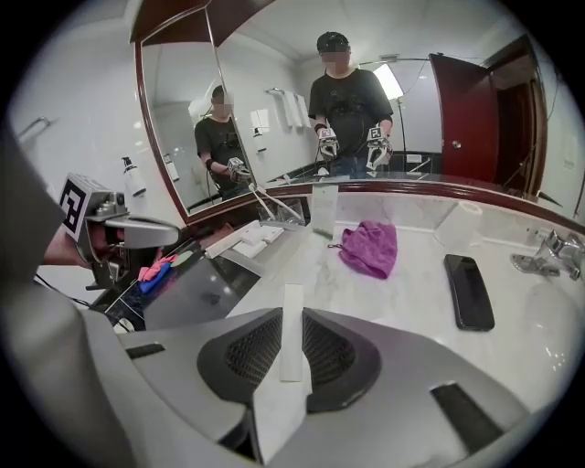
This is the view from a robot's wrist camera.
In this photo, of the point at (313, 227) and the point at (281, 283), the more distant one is the point at (313, 227).
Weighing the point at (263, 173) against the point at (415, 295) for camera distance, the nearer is the point at (415, 295).
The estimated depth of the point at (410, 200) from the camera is 28.7cm.
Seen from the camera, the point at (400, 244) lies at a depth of 29.0cm.
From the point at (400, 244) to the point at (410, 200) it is 11.9cm.
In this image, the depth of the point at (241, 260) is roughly 31.4cm.
